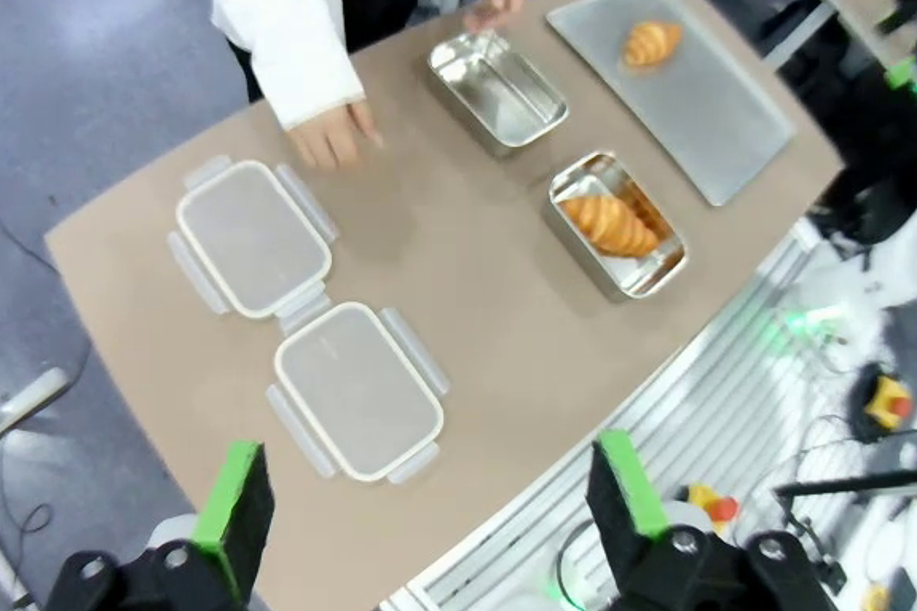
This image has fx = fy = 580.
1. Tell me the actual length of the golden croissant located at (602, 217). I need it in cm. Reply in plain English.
The longest visible dimension of the golden croissant located at (602, 217) is 11 cm.
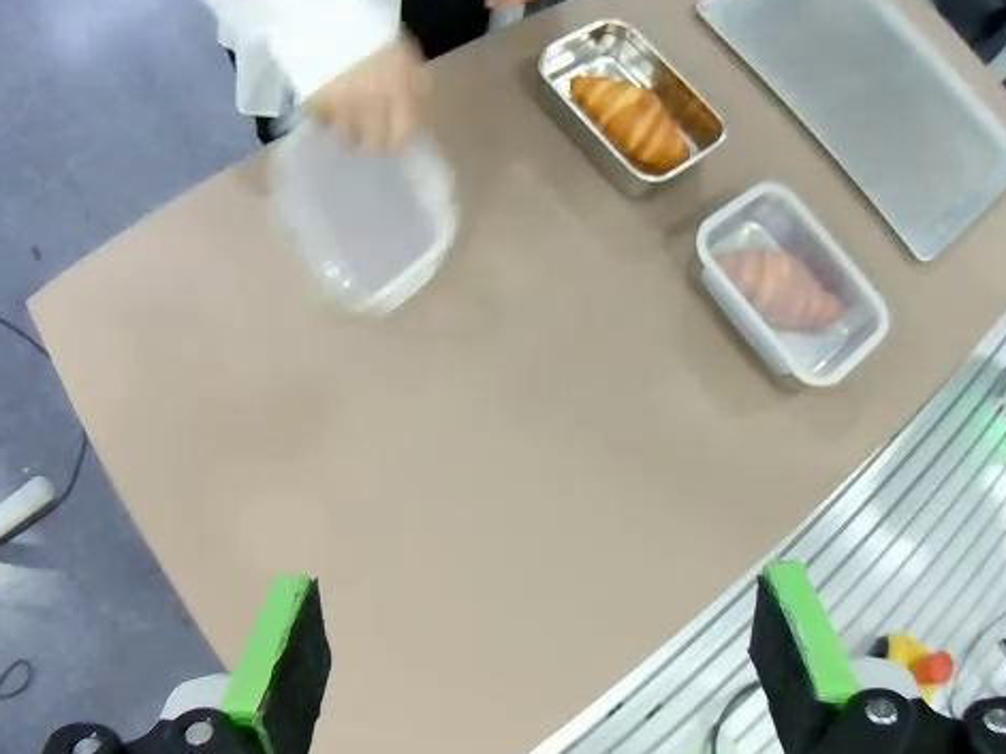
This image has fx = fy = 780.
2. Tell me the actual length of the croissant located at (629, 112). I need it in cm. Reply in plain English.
The longest visible dimension of the croissant located at (629, 112) is 12 cm.
